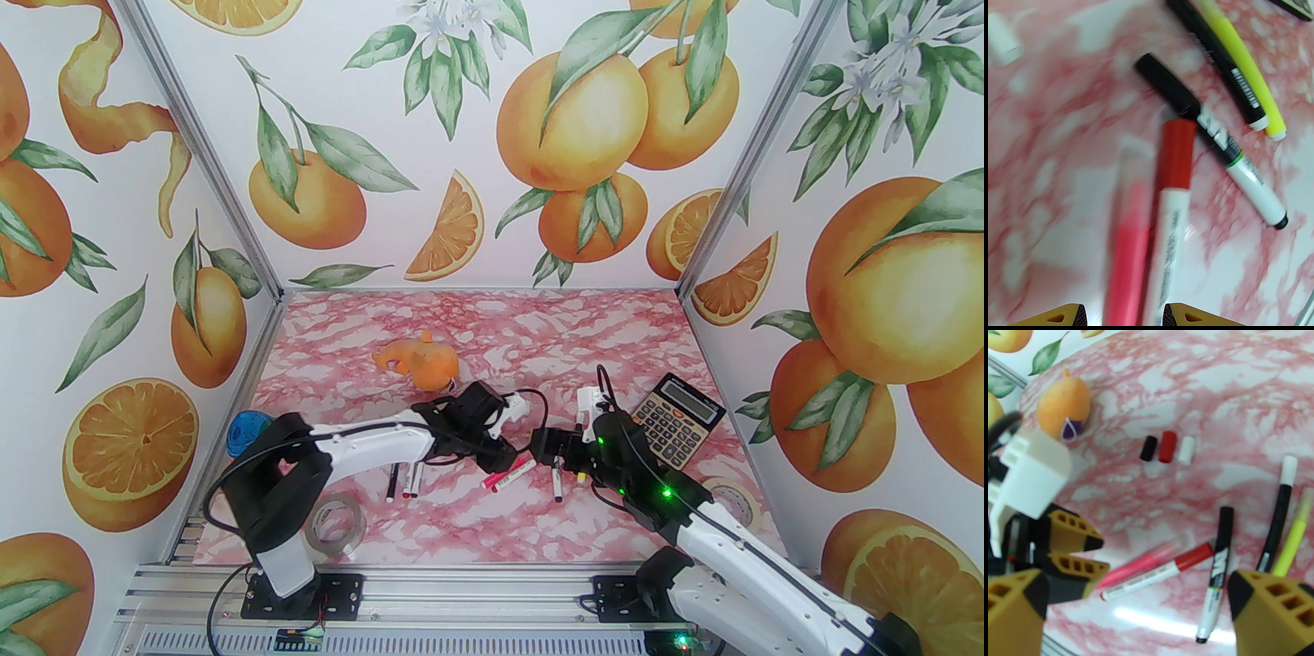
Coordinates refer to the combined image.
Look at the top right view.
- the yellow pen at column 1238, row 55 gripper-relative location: right: 9.2 cm, up: 8.5 cm, forward: 12.3 cm
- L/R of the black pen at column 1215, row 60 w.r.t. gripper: right
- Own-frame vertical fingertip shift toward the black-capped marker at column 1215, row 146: up
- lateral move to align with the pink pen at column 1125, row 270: right: 0.8 cm
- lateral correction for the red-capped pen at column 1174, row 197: right
